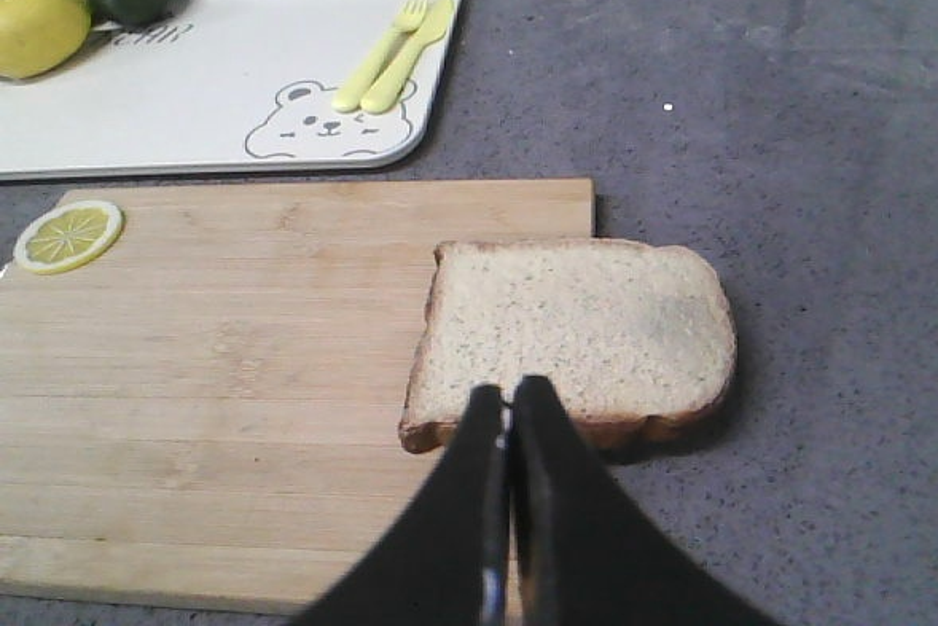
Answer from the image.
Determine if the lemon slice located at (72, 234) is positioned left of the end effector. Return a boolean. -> true
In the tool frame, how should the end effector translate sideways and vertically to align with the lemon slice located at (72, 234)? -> left by 25.1 centimeters, down by 9.2 centimeters
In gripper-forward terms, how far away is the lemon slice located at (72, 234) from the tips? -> 31.9 centimeters
